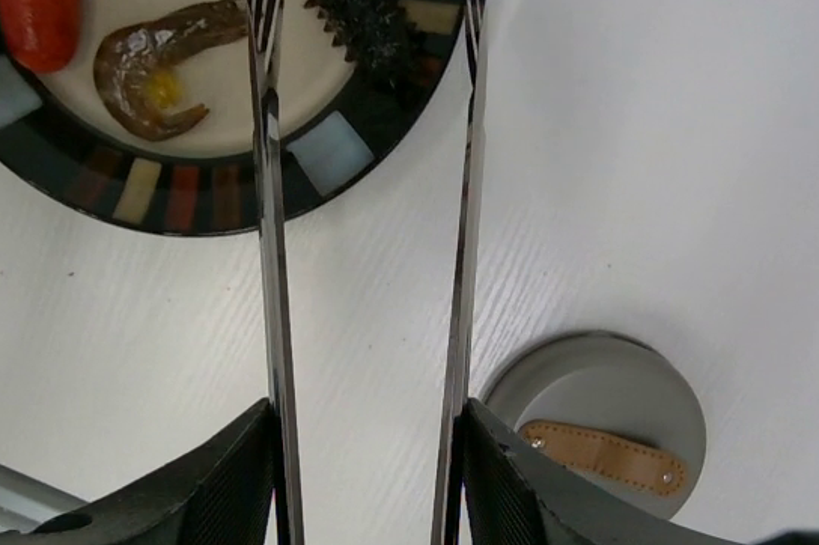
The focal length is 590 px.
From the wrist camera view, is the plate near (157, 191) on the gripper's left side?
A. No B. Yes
B.

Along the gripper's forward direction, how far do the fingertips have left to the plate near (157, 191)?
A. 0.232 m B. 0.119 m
B.

